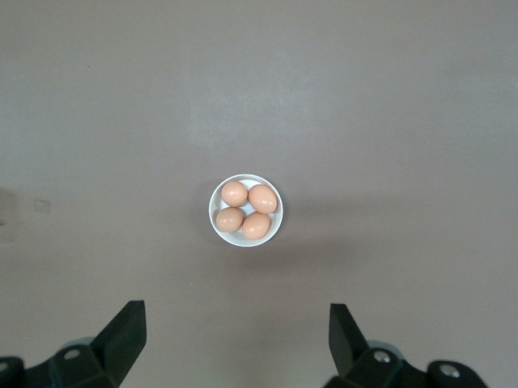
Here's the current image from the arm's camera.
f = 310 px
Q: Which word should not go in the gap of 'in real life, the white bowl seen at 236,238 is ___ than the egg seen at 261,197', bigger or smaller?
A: smaller
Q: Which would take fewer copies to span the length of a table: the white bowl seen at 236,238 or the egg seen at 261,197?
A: the white bowl
